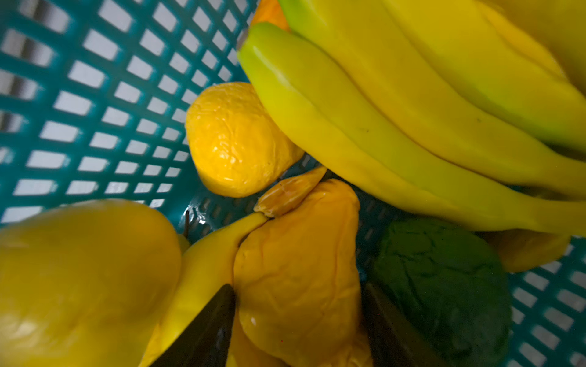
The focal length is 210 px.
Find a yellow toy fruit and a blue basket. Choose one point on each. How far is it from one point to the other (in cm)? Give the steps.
Yellow toy fruit: at (296, 273), depth ≈ 8.4 cm
Blue basket: at (106, 66), depth ≈ 7.5 cm
Difference in the image plane ≈ 10.1 cm
Depth difference = 8.4 - 7.5 = 0.9 cm
Straight-line distance = √(difference in the image plane² + depth difference²) = √(10.1² + 0.9²) = 10.1 cm
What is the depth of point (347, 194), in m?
0.102
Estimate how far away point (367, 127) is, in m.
0.090
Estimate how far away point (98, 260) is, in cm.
6.9
